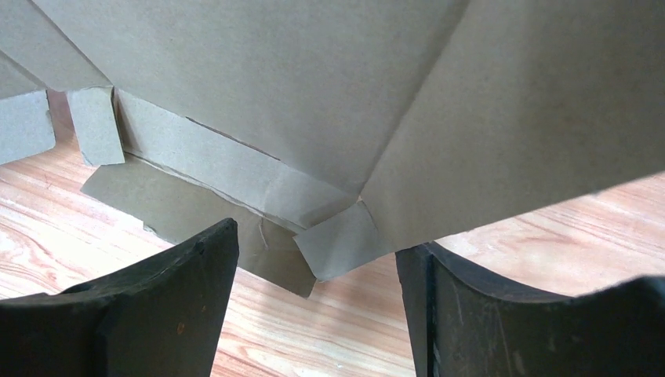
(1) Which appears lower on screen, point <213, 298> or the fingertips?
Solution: point <213, 298>
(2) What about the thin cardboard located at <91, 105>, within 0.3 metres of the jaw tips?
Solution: yep
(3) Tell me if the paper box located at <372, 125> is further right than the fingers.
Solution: yep
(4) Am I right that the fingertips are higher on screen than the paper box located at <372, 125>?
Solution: nope
